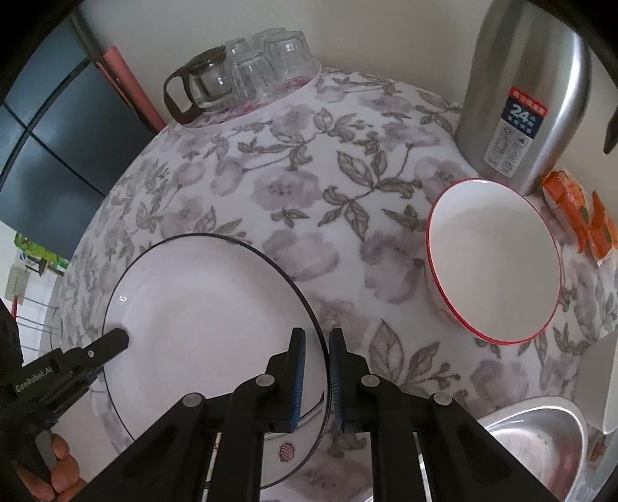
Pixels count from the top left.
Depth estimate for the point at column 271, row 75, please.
about 254 millimetres
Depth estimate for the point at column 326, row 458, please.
about 141 millimetres
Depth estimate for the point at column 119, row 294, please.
about 139 millimetres
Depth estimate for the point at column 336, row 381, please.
about 81 millimetres
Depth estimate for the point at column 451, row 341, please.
about 154 millimetres
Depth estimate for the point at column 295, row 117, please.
about 269 millimetres
